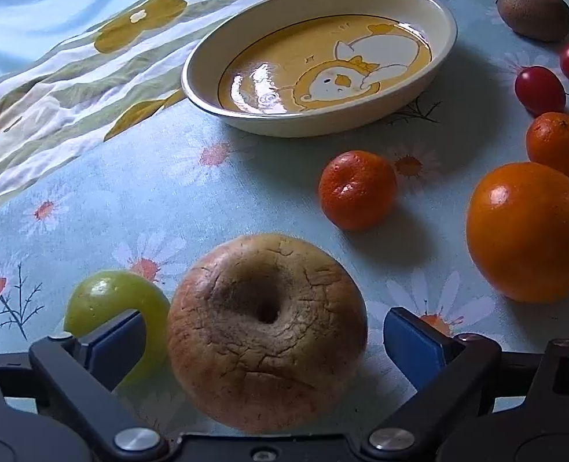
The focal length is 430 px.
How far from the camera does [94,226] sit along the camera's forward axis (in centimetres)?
26.9

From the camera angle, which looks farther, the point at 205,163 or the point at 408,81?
the point at 205,163

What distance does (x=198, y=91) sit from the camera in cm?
28.2

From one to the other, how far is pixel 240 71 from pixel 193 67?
3.9 cm

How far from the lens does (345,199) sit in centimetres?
19.6

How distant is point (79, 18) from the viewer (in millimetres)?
1273

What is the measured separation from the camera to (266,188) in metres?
0.247

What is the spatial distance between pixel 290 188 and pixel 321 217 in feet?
0.095

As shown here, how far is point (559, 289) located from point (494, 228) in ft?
0.120

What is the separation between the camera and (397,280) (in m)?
0.190

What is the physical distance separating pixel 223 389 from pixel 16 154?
85.8cm

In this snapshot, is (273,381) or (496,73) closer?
(273,381)

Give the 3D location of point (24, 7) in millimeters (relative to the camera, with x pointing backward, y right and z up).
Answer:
(-1156, -905, 782)

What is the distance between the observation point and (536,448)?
54 mm

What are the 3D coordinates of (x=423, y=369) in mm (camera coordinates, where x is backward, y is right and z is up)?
(-113, 39, -39)

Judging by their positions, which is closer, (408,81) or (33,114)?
(408,81)

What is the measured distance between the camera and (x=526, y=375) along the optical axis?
0.284 feet

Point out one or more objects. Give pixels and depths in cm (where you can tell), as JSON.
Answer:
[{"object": "small green fruit", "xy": [116, 309]}, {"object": "wrinkled apple", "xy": [266, 332], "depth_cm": 13.0}]
